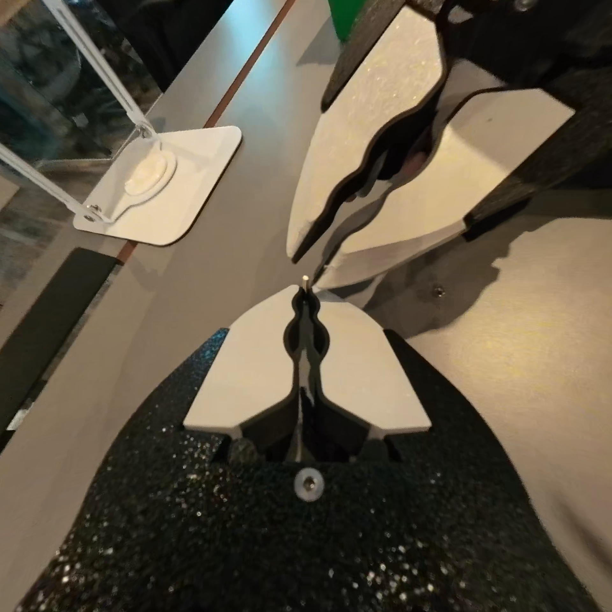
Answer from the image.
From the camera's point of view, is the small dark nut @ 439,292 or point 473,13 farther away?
small dark nut @ 439,292

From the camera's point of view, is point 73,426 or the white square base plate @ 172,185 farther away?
white square base plate @ 172,185

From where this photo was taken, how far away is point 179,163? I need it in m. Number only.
0.312

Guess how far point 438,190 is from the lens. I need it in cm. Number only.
8.6

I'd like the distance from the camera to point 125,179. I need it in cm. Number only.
34.0

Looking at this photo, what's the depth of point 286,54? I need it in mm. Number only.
337

